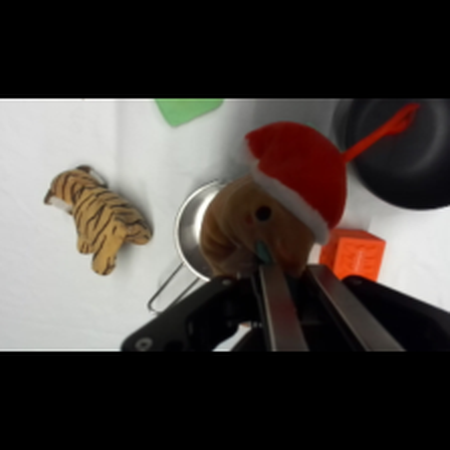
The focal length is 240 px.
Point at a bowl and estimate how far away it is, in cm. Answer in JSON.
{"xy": [402, 151], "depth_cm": 31.1}
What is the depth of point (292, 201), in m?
0.126
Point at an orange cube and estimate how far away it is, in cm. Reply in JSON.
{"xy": [354, 254], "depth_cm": 29.4}
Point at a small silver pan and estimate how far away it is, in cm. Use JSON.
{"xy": [191, 234], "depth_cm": 32.4}
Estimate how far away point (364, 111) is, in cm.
30.3
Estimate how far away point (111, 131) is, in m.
0.321
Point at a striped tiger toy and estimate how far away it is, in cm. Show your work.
Location: (99, 215)
Edge pixels: (64, 173), (122, 247)
Apparent span = √((122 − 64)² + (247 − 173)²) = 94 px
Physical span ≈ 11.8 cm
Depth = focal length × physical span / apparent span = 240 × 11.8 / 94 = 30.1 cm
